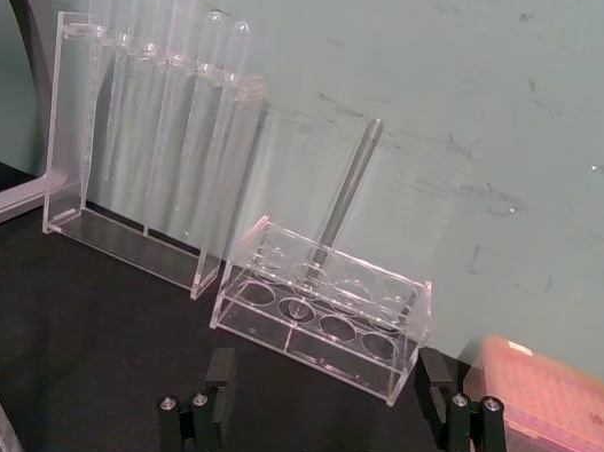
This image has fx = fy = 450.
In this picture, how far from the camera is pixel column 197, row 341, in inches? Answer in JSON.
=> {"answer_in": 13.5}
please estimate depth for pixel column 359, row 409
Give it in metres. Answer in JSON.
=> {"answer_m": 0.333}
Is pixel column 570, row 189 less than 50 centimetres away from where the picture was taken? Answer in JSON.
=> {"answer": true}
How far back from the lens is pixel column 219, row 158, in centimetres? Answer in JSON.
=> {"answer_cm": 37.9}
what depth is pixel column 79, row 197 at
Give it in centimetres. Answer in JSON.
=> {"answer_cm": 42.8}
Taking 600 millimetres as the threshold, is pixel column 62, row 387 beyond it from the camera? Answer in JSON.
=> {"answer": false}
